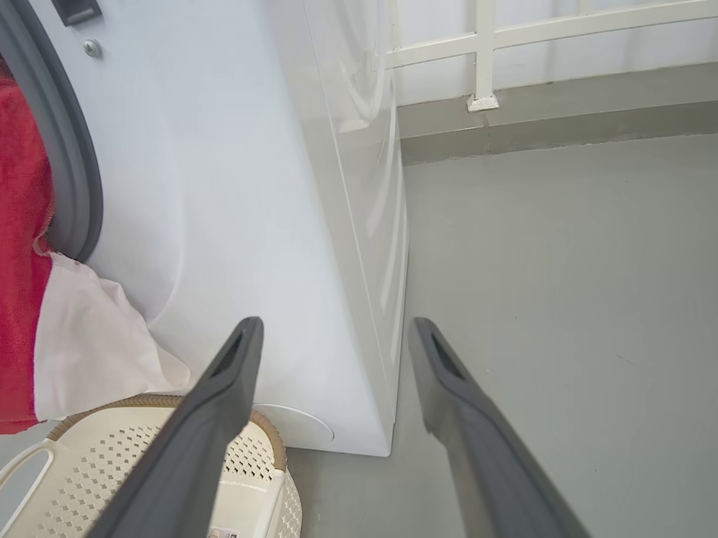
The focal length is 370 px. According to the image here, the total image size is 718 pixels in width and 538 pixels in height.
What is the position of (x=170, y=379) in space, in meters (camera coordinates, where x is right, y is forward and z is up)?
(-0.181, 0.333, -0.107)

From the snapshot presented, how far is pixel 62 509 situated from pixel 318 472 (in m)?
0.283

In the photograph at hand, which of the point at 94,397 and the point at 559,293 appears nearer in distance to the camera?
the point at 94,397

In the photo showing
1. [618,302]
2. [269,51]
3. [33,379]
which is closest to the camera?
[269,51]

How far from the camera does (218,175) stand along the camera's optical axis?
18.2cm

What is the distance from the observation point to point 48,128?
0.192 m

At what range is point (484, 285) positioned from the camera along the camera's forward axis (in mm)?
604

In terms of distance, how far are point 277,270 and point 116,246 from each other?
13.7cm

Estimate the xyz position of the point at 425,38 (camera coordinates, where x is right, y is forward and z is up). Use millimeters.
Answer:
(161, 900, 563)

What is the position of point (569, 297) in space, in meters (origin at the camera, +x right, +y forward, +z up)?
(0.303, 0.557, -0.041)

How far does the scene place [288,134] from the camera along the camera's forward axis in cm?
16.4

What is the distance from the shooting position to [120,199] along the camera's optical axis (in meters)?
0.226

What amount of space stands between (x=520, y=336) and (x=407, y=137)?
561 mm

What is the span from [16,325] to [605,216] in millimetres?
818

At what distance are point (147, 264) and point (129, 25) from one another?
164mm

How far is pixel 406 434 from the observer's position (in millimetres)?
442

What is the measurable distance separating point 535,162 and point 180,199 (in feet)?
2.728

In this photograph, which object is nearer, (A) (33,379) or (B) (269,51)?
(B) (269,51)

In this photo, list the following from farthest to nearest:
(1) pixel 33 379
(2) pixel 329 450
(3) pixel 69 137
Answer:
(2) pixel 329 450
(1) pixel 33 379
(3) pixel 69 137

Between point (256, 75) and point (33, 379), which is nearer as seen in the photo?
point (256, 75)

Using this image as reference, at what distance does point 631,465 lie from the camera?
1.253ft

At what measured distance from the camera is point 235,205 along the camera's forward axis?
19.4 centimetres

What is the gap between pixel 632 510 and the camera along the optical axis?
35.3 cm
